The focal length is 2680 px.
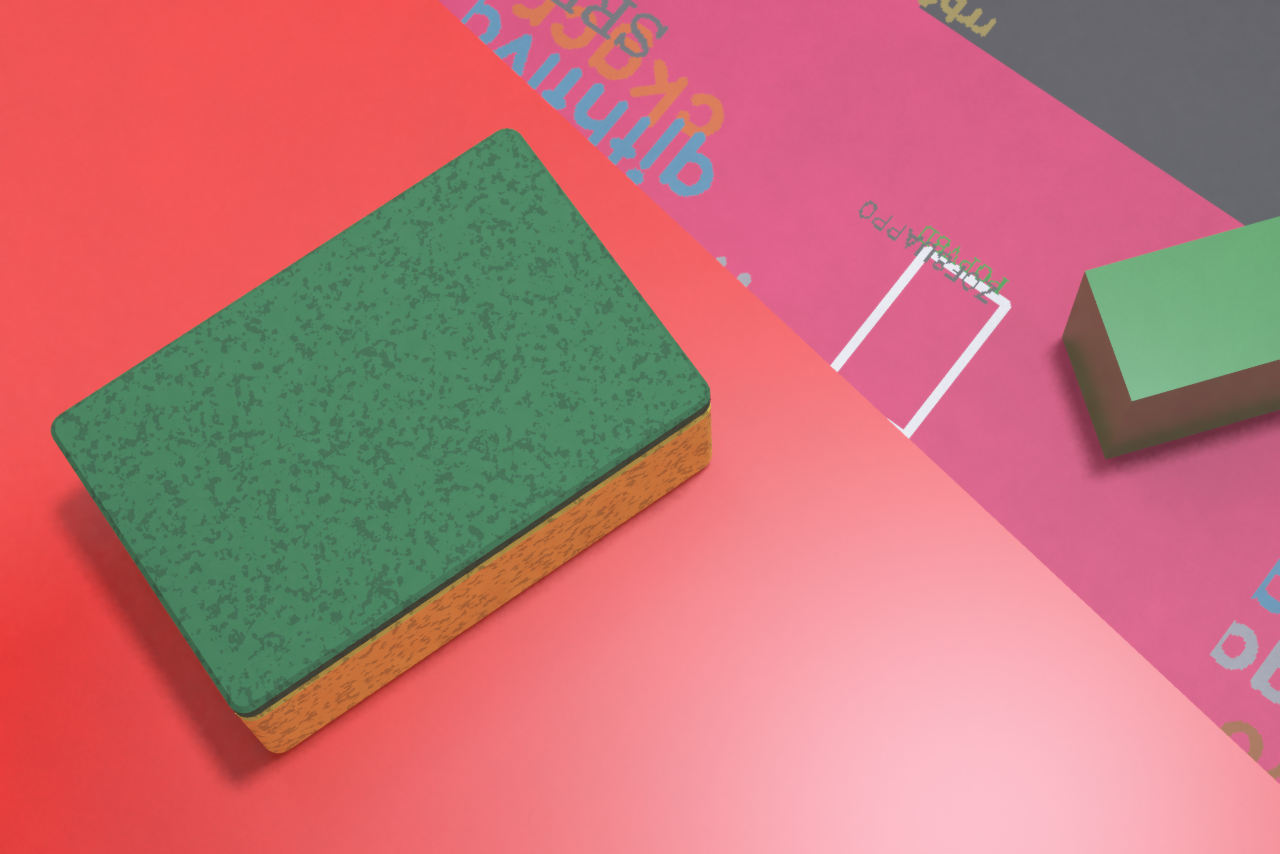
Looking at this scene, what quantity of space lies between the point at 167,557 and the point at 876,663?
0.447 feet

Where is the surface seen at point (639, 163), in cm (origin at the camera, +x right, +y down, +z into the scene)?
(0.0, -5.4, 54.8)

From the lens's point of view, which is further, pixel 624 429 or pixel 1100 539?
pixel 1100 539

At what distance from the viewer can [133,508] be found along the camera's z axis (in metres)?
0.486

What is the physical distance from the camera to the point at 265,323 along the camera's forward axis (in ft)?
1.629

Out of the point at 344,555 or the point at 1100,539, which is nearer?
the point at 344,555

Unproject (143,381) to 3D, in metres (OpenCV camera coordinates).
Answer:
(-0.092, -0.008, 0.494)

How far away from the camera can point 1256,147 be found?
1.788 feet

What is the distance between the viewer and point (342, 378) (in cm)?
49.3

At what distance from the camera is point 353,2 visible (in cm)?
56.1

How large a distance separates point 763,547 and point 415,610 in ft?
0.245

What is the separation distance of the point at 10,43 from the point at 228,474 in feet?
0.422

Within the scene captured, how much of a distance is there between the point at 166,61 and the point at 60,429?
0.102 metres

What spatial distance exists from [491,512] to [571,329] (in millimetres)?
38

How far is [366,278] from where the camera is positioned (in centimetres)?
49.9

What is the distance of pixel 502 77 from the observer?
1.821 feet

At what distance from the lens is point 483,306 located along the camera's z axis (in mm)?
496

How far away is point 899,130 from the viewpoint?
21.60 inches

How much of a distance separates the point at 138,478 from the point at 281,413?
28mm

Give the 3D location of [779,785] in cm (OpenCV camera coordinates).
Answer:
(2.6, 6.8, 50.8)
